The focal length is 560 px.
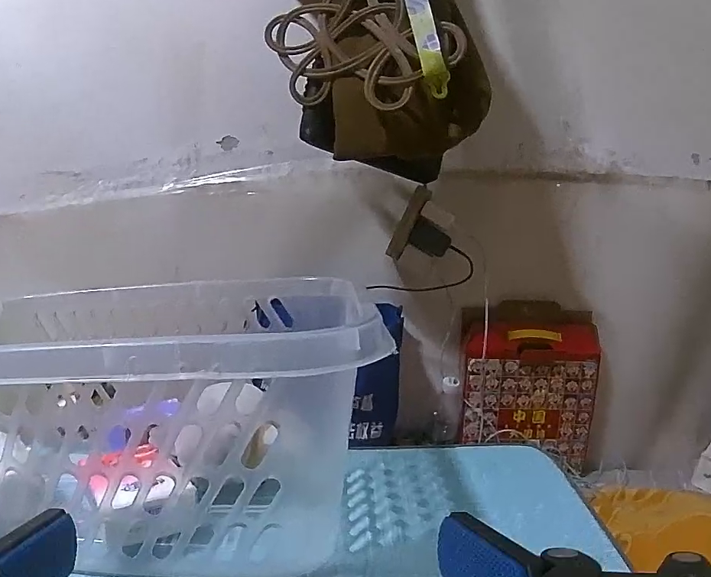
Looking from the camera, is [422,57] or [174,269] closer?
[422,57]

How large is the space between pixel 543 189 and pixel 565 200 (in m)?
0.047

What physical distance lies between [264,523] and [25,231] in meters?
1.037

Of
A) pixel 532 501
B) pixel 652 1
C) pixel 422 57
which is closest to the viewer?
pixel 532 501

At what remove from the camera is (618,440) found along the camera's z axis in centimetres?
104.5

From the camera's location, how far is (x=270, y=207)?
1014mm

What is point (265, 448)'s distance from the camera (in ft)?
0.751

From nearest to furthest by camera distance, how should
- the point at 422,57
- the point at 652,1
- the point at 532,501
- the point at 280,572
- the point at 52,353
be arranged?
the point at 52,353, the point at 280,572, the point at 532,501, the point at 422,57, the point at 652,1

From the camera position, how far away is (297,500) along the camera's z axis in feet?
0.783

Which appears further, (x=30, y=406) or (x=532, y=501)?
(x=532, y=501)

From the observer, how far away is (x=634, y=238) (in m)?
0.992

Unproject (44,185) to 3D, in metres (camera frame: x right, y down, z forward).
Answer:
(-0.612, -0.229, 1.019)

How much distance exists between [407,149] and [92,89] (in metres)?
0.640

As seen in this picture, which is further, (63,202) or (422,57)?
(63,202)

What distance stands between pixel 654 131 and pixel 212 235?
0.866 metres

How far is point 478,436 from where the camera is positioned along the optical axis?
3.292 ft

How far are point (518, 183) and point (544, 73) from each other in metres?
0.218

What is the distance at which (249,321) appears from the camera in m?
0.385

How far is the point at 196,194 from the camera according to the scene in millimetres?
1014

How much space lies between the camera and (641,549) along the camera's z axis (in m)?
0.576

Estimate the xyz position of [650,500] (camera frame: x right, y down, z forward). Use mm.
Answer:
(453, 289, 728)

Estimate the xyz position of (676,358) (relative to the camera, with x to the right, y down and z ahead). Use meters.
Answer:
(0.653, 0.111, 1.016)

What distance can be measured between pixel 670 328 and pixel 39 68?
53.57 inches
